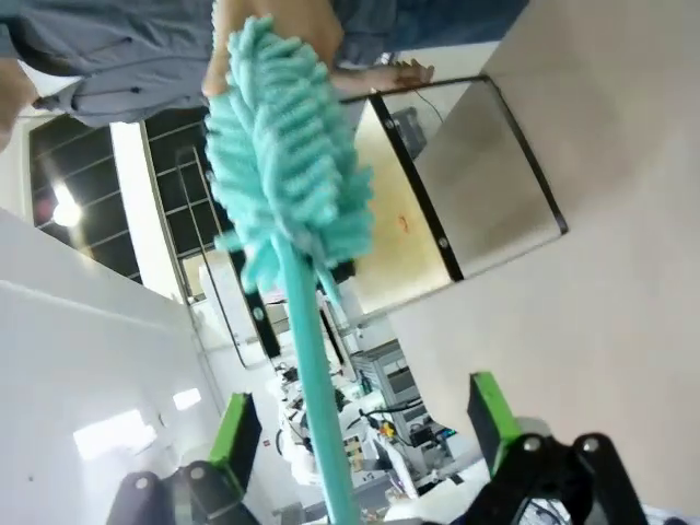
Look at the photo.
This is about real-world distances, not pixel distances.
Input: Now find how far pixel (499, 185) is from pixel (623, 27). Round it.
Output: 13 inches
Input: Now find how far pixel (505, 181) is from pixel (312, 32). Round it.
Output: 16 inches
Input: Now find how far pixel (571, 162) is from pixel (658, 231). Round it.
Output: 5 inches
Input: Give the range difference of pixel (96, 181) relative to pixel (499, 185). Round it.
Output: 140 inches
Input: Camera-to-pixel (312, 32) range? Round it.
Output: 8 inches
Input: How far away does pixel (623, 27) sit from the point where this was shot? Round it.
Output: 9 inches
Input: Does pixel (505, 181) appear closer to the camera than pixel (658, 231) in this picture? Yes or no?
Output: no
